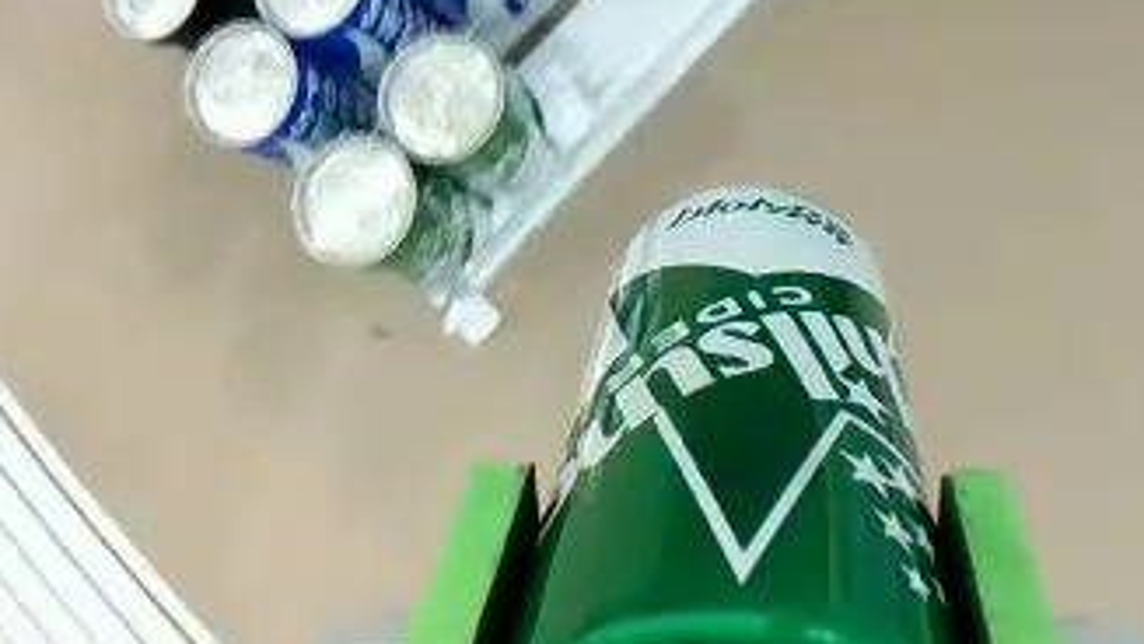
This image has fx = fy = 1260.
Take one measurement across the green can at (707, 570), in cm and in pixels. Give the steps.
True span: about 3.9 cm
Edges: (532, 580), (930, 559)
Apparent span = sqrt((930 - 532)^2 + (580 - 559)^2) = 399 px
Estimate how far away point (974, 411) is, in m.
0.59
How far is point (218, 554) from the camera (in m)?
0.61
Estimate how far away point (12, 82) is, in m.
0.66
